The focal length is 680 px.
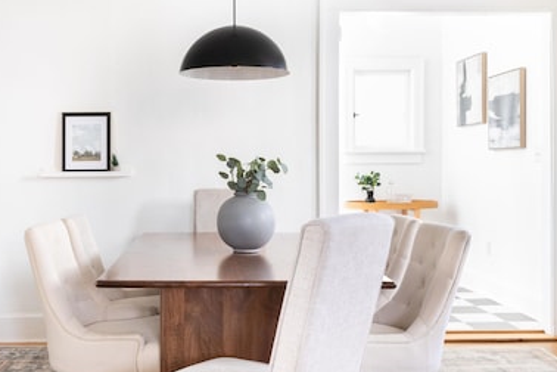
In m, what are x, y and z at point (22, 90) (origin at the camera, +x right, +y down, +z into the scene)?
(-1.66, -0.62, 4.28)

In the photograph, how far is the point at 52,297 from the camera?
238cm

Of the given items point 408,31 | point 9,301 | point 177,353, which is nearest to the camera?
point 177,353

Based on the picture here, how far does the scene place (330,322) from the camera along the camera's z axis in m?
1.68

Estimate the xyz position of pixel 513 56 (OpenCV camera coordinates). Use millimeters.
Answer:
(1820, -1006, 5476)

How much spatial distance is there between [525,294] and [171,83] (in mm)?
3119

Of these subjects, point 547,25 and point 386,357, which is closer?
point 386,357

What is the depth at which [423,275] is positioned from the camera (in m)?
2.78

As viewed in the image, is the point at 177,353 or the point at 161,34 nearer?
the point at 177,353

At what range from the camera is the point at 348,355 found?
5.84 feet

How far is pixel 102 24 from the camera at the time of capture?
432 cm

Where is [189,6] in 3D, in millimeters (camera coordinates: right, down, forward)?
(-583, -1169, 4379)

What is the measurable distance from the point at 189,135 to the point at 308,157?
0.80 meters

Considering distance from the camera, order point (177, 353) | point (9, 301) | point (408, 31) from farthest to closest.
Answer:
point (408, 31) → point (9, 301) → point (177, 353)

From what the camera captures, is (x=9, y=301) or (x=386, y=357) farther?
(x=9, y=301)

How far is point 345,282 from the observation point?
1.68 m

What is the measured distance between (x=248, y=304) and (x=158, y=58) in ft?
8.14

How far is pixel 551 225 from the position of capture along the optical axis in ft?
15.2

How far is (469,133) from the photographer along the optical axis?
6.35 m

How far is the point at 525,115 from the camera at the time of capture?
17.3ft

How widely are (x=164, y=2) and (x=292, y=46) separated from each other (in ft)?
2.91

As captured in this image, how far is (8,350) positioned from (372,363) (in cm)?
260

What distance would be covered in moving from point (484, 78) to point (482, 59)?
168mm
